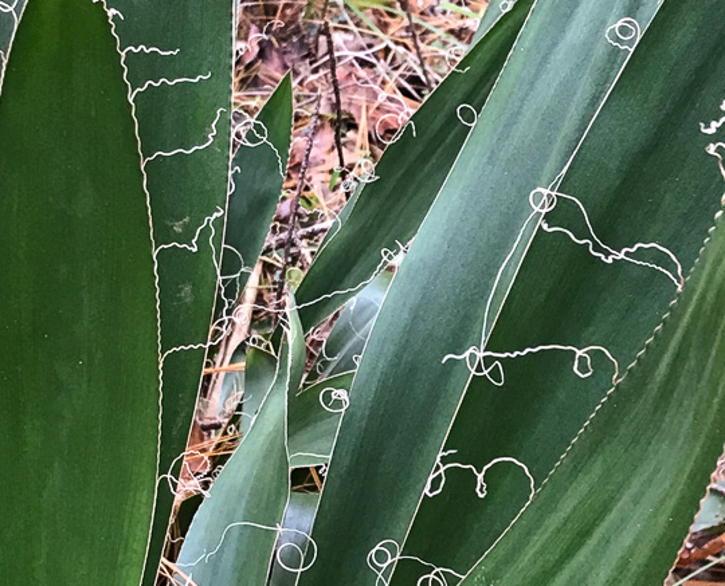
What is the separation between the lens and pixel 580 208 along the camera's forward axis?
320 mm

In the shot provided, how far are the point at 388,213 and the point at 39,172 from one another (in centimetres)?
36

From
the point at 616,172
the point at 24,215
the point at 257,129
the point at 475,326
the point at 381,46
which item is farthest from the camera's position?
the point at 381,46

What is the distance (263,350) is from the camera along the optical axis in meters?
0.58

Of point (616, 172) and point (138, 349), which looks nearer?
point (138, 349)

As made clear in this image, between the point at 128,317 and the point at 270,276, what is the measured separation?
68 centimetres

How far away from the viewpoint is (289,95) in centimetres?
57

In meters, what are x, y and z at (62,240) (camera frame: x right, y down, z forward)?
(-0.09, -0.02, 0.23)

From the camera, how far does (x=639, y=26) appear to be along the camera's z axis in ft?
1.19

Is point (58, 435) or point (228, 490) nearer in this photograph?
point (58, 435)

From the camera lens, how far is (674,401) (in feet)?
0.79

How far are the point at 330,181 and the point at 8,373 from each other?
2.58 feet

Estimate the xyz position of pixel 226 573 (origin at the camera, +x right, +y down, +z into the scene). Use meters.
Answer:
(-0.08, 0.16, 0.43)

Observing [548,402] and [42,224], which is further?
[548,402]

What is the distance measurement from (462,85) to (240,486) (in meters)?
0.30

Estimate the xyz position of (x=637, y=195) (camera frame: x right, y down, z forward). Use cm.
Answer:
(11, -4, 31)

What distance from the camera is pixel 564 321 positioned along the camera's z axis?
1.06ft

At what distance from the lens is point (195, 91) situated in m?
0.39

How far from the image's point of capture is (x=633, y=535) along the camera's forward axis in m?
0.25

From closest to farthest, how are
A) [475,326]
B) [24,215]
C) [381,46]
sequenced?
[24,215]
[475,326]
[381,46]

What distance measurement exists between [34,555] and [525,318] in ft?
0.71

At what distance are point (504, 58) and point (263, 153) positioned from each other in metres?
0.20

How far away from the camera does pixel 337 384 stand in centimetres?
52
